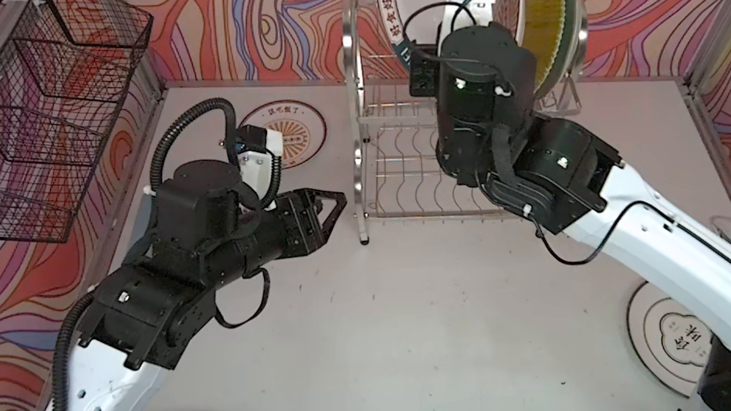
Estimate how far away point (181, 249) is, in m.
0.49
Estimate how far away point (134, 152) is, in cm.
117.4
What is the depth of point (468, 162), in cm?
47.5
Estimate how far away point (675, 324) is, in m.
0.89
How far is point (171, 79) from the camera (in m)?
1.26
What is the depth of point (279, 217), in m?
0.59
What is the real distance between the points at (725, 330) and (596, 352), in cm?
47.9
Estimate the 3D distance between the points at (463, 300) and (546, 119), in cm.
52.1
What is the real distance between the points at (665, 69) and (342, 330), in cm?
89.6
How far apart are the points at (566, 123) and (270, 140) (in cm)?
31.6
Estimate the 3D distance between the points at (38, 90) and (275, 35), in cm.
46.5
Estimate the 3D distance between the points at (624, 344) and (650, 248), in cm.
51.7
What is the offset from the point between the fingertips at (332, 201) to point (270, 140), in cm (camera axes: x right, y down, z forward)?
-5.9, -7.3, -6.8
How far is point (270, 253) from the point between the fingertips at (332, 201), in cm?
12.4
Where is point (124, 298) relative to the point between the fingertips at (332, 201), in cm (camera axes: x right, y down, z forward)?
-14.1, 5.4, -22.4
